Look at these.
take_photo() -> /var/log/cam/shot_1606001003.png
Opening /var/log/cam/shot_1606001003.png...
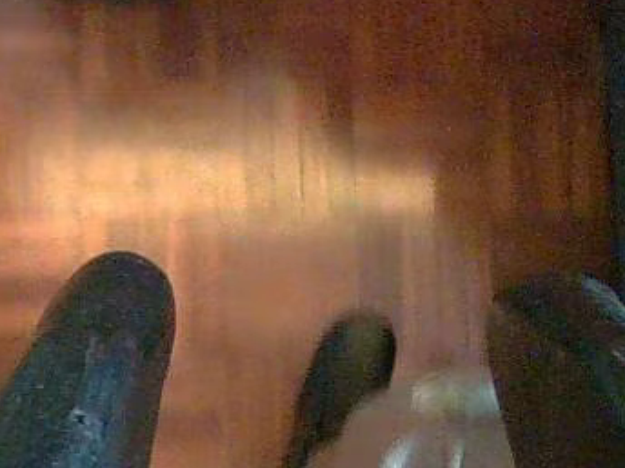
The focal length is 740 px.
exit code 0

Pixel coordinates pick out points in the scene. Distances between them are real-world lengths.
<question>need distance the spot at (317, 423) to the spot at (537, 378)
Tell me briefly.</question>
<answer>roughly 548 mm</answer>
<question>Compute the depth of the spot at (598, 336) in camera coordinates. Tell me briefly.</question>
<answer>Approximately 79 mm.</answer>
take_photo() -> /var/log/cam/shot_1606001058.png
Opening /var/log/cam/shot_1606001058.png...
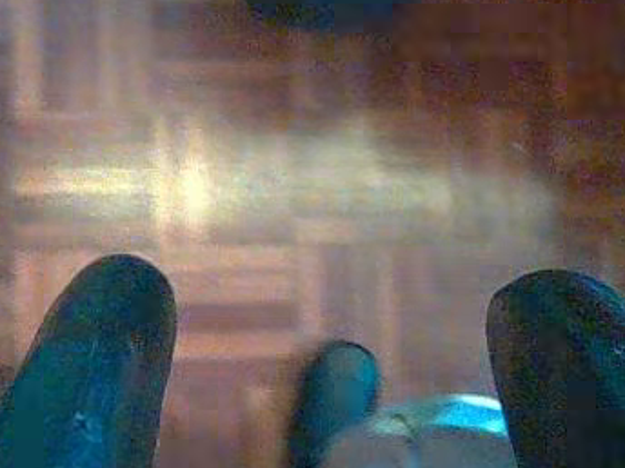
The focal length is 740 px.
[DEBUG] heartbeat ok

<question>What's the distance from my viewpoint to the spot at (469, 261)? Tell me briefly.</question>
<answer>Depth: 678 mm.</answer>
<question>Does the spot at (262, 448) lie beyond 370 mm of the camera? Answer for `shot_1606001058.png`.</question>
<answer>Yes</answer>
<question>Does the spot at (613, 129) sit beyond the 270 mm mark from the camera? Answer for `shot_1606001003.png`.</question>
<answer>Yes</answer>
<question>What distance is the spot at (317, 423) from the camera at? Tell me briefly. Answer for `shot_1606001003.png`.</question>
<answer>617 mm or so.</answer>
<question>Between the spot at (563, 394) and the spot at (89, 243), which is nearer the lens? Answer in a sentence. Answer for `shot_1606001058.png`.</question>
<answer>The nearer one is the spot at (563, 394).</answer>
